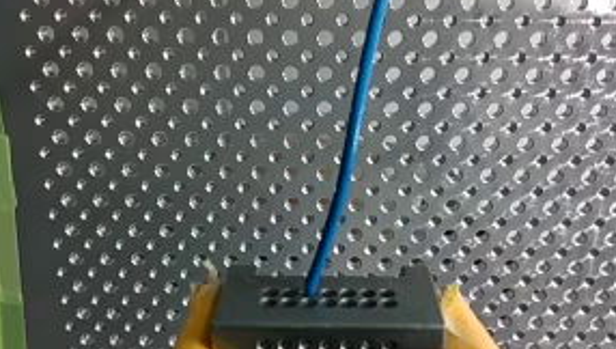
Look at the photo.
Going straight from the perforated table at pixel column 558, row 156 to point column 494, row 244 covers 7 cm.
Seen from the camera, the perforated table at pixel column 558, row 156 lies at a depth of 39 cm.
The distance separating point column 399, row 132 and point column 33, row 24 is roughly 22 cm.
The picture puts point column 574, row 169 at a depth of 39 cm.
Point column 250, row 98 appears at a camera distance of 39 cm.
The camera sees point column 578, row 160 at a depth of 39 cm.
